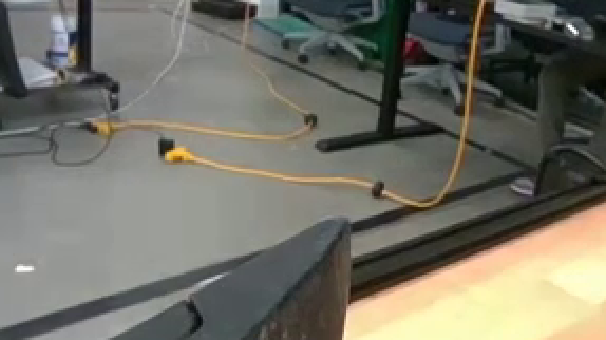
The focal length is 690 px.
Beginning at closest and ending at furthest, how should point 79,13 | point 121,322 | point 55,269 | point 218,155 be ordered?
point 121,322 < point 55,269 < point 218,155 < point 79,13

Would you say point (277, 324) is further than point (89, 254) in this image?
No

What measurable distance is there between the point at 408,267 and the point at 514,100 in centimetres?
322.5

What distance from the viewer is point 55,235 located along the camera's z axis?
2.111 meters

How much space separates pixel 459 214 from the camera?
8.053 ft

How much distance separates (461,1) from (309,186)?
34.31 inches

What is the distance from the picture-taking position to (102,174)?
251.6 centimetres

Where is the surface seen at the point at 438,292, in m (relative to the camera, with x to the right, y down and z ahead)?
(0.094, 0.085, 0.470)

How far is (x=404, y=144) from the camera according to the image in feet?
10.115

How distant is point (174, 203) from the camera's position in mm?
2353

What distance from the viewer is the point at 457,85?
3.557 meters

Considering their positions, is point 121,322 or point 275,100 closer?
point 121,322

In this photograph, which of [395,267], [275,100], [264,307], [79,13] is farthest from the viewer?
[275,100]

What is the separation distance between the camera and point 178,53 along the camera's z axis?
159.73 inches

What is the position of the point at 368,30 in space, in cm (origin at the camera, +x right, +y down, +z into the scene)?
(36.3, -76.4, 373.6)

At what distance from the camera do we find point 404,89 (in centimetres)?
374.6

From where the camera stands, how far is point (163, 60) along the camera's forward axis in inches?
152.81

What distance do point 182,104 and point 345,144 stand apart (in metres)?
0.773

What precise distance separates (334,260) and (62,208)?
7.483ft

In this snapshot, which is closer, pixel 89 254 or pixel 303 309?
pixel 303 309

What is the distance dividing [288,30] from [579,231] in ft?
12.782

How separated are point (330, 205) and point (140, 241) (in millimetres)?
648

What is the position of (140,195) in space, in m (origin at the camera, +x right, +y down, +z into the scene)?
(-0.504, 0.078, 2.382)
